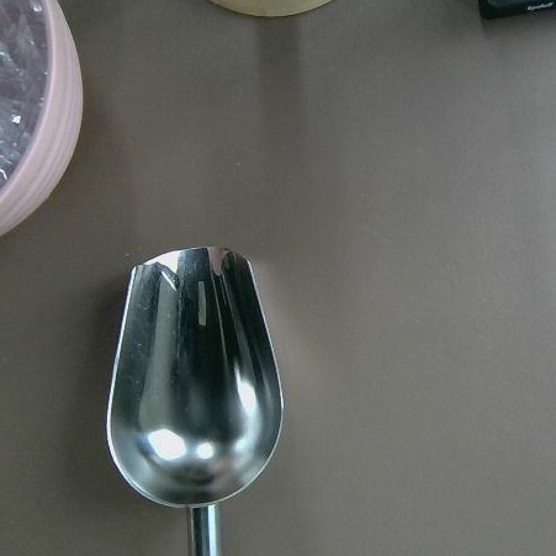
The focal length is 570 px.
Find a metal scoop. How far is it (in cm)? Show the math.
Position in the image: (196, 400)
Endpoints: (108, 403), (279, 428)
Size in the image = sqrt((279 - 108)^2 + (428 - 403)^2) = 173 px
Physical size: about 9.7 cm
Distance = focal length * physical size / size in the image = 570 * 9.7 / 173 = 32.0 cm
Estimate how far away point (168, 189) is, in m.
0.35
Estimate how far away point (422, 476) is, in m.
0.35
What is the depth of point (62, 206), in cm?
35.5
